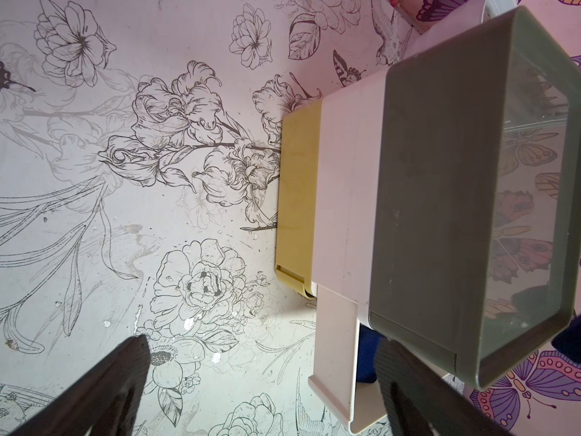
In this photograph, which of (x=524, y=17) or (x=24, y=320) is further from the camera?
(x=24, y=320)

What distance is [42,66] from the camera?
0.583 feet

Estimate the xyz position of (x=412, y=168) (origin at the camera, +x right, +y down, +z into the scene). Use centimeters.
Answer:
(8.0, -3.1, 17.4)

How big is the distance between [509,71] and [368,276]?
0.140 metres

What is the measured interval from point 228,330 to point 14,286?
0.204m

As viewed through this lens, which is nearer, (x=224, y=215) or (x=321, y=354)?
(x=321, y=354)

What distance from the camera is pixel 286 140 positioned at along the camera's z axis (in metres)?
0.302

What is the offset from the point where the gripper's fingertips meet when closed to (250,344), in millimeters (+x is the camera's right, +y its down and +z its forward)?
(-42, 104, 218)

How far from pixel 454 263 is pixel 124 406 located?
0.559 feet

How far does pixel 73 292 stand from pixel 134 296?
51mm

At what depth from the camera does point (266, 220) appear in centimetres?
31.0

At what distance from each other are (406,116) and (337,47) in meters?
0.235

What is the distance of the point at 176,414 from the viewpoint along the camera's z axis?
26.7 cm

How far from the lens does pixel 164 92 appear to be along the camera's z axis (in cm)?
23.1

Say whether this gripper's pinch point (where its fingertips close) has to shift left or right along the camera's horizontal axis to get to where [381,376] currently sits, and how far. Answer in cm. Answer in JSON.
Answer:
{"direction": "right", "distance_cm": 4.8}

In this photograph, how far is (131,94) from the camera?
0.216 meters

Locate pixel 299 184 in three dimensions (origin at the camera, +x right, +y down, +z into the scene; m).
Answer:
(0.008, -0.036, 0.277)

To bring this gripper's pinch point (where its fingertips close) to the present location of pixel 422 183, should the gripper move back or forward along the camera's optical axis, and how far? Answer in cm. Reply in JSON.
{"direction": "forward", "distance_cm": 7.3}

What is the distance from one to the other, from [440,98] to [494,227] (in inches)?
3.07

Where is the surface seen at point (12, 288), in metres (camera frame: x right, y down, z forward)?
(-0.231, 0.055, 0.179)

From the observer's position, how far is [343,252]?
22.3 cm

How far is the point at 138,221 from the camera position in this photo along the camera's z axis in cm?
22.8

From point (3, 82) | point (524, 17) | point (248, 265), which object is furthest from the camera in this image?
point (248, 265)

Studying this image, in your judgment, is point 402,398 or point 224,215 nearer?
point 402,398

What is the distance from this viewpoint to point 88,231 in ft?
0.674

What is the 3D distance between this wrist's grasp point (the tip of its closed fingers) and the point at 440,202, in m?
0.133

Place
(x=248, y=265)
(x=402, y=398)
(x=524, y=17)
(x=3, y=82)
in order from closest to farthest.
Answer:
(x=402, y=398) < (x=524, y=17) < (x=3, y=82) < (x=248, y=265)
